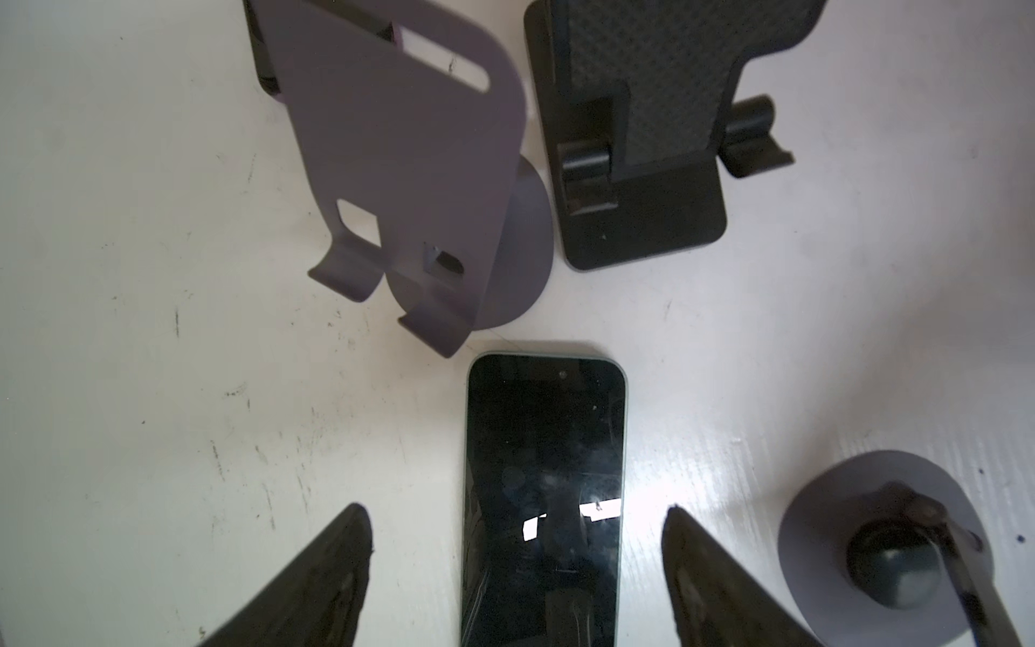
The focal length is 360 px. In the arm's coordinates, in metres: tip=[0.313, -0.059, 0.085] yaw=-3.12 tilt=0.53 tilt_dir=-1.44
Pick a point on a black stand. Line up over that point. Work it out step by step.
Black stand: pixel (644, 140)
Going straight down, the gripper lands at: (526, 447)
Offset right in the picture ≈ 0.039 m
Offset up in the picture ≈ 0.103 m
Picture right, in the arm's axes = (cos(yaw), sin(yaw)) = (cos(-3.12), sin(-3.12)) = (-1.000, -0.022)
Picture up, in the arm's axes = (-sin(yaw), cos(yaw)) = (0.022, -1.000)
Move = offset right * picture right + offset up * picture up = 0.039 * (-1.000, -0.022) + 0.103 * (0.022, -1.000) = (-0.037, -0.104) m
New position = tip + move = (0.313, -0.059) + (-0.037, -0.104) = (0.276, -0.163) m
Distance to move = sqrt((-0.037)^2 + (-0.104)^2) = 0.110 m
Lined up to begin with (within 0.02 m)? 0.110 >= 0.02, so no
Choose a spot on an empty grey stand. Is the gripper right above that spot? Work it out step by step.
Empty grey stand: pixel (403, 168)
Going straight down, the gripper lands at: (526, 447)
Offset right in the picture ≈ -0.025 m
Offset up in the picture ≈ 0.083 m
Picture right, in the arm's axes = (cos(yaw), sin(yaw)) = (cos(-3.12), sin(-3.12)) = (-1.000, -0.022)
Picture up, in the arm's axes = (-sin(yaw), cos(yaw)) = (0.022, -1.000)
Move = offset right * picture right + offset up * picture up = -0.025 * (-1.000, -0.022) + 0.083 * (0.022, -1.000) = (0.027, -0.082) m
New position = tip + move = (0.313, -0.059) + (0.027, -0.082) = (0.340, -0.141) m
Distance to move = sqrt(0.027^2 + (-0.082)^2) = 0.086 m
Lined up (within 0.02 m)? 0.086 >= 0.02, so no
